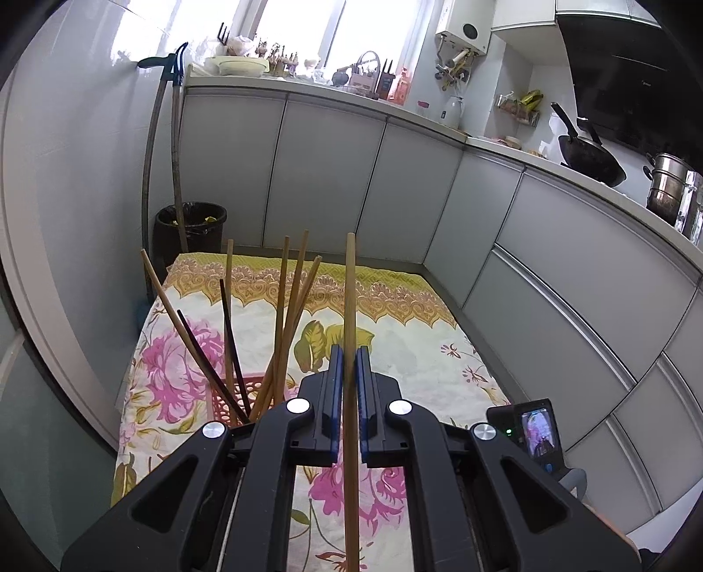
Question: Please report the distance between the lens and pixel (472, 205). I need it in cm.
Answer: The camera is 104.2 centimeters from pixel (472, 205).

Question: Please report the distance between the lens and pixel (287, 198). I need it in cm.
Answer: The camera is 102.7 centimeters from pixel (287, 198).

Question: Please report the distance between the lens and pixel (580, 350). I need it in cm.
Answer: The camera is 55.9 centimeters from pixel (580, 350).

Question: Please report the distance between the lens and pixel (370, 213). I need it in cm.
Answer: The camera is 116.2 centimeters from pixel (370, 213).

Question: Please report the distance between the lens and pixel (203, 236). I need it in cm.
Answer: The camera is 72.9 centimeters from pixel (203, 236).

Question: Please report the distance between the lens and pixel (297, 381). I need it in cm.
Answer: The camera is 35.7 centimeters from pixel (297, 381).

